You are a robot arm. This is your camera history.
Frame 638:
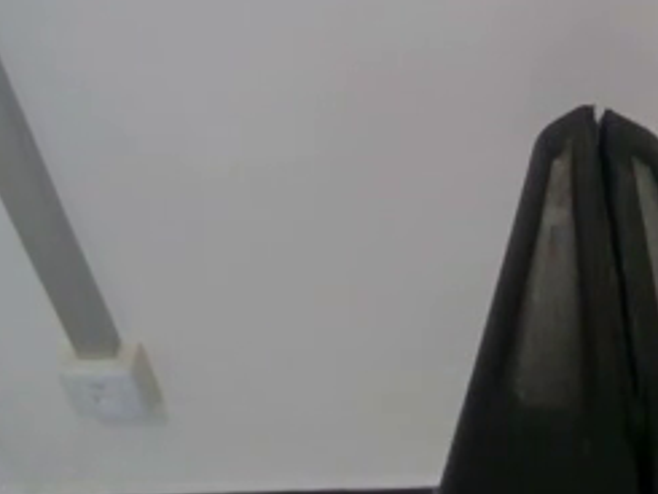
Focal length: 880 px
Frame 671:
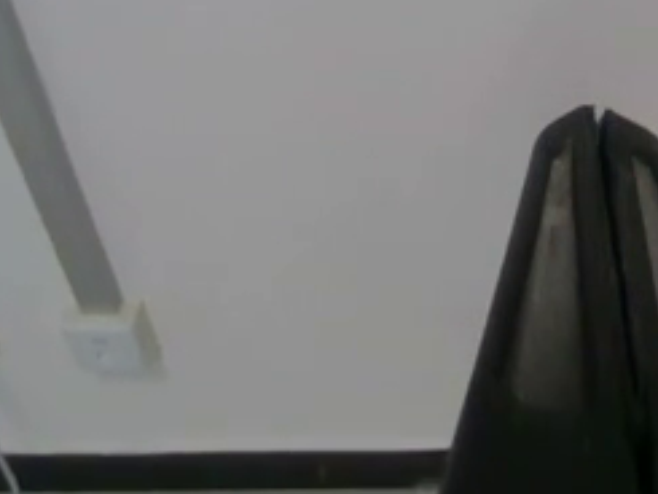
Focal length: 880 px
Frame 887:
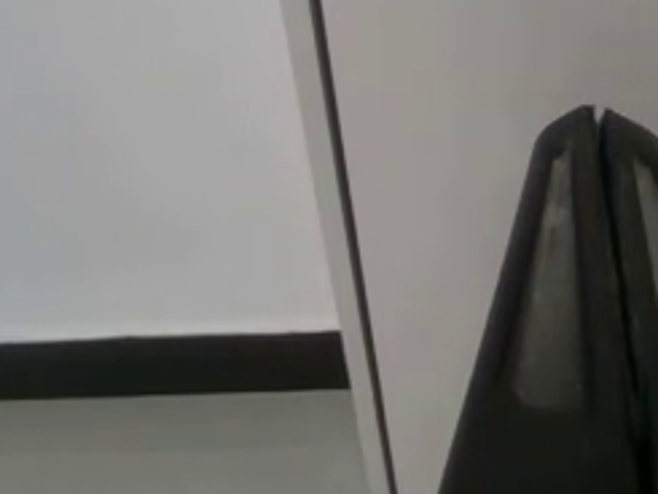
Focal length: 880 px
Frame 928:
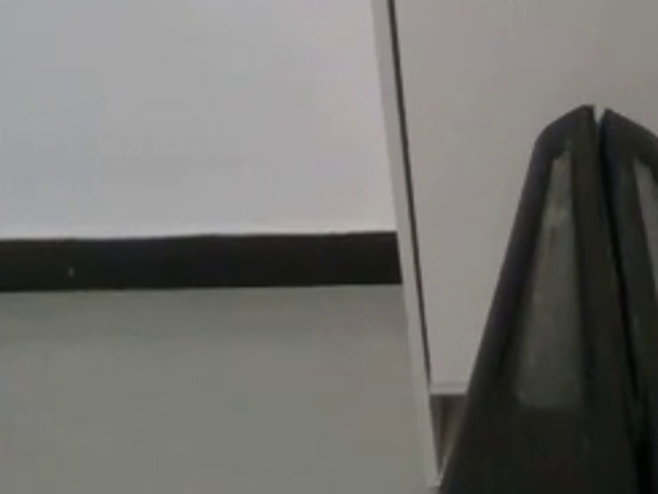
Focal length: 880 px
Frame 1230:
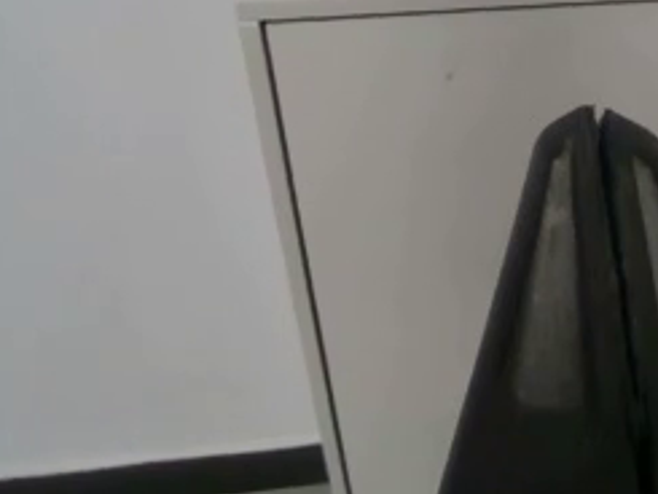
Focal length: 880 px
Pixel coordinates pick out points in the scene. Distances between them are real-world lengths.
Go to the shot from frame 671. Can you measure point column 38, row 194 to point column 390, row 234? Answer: I get 277 mm.
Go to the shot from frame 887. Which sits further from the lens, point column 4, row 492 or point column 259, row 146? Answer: The more distant is point column 4, row 492.
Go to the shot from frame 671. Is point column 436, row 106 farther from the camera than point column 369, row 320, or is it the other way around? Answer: Probably point column 369, row 320.
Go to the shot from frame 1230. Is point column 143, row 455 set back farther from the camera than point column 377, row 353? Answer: yes
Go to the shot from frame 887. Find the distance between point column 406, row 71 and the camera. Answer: About 255 mm.
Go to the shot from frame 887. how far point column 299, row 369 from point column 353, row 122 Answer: Looks like 482 mm.
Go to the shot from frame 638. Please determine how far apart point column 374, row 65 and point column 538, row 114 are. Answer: About 119 mm, straight-line.
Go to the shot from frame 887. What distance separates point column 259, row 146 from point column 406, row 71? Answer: Close to 359 mm.
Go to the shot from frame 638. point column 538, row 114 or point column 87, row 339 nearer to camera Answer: Point column 538, row 114 is nearer the lens.
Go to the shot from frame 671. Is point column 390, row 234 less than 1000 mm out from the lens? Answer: yes
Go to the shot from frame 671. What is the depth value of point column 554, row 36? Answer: Roughly 612 mm from the viewpoint.
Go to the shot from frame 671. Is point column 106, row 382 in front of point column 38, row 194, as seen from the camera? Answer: no
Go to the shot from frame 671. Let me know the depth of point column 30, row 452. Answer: 1031 mm.
